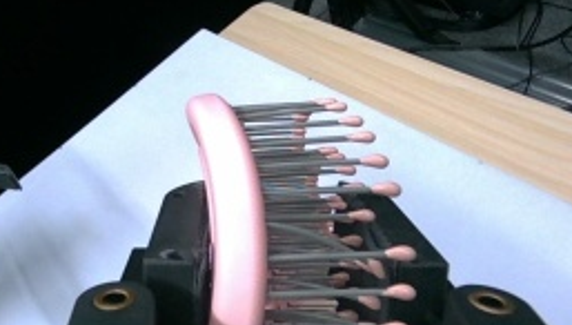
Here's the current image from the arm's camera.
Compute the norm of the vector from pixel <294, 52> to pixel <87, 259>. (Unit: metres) About 0.341 m apart.
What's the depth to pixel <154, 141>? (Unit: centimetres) 53.9 cm from the camera.
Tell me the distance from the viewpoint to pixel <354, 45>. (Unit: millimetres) 581 mm.
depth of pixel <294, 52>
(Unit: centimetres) Maybe 60.2 cm.
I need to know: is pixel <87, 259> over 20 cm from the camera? yes
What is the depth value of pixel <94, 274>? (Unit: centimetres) Close to 44.6 cm.
